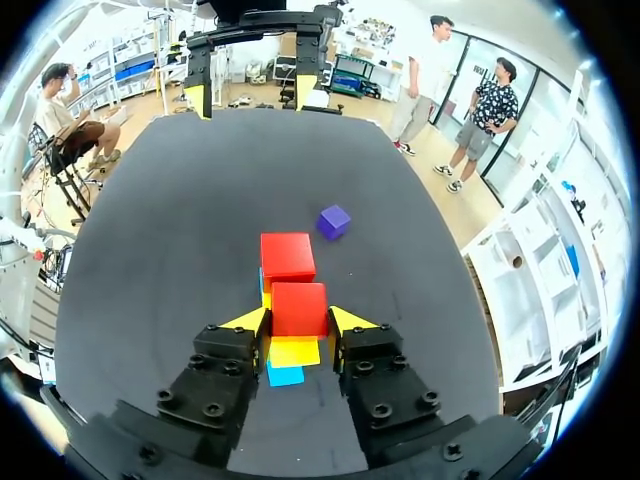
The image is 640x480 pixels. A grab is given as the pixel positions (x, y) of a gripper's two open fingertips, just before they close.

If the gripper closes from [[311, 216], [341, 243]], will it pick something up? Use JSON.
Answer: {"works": true}

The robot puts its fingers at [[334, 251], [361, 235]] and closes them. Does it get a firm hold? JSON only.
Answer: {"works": false, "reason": "misses"}

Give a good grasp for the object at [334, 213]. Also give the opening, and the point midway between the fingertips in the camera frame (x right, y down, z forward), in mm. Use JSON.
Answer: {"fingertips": [[304, 224], [358, 228]], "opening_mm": 76, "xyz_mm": [33, -10, 283]}

